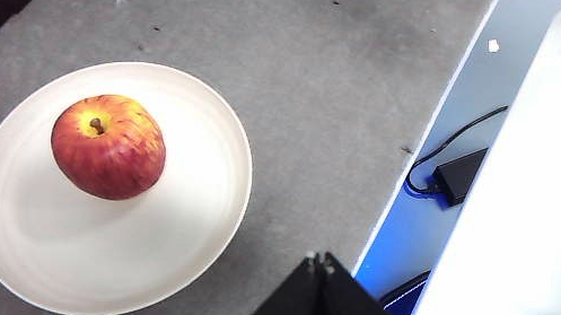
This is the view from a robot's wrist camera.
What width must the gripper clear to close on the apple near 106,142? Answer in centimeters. About 6.7 centimeters.
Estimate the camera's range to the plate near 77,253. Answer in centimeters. About 37.5 centimeters.
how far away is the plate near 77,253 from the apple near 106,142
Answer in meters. About 0.096 meters.
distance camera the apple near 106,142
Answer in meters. About 0.334 meters.
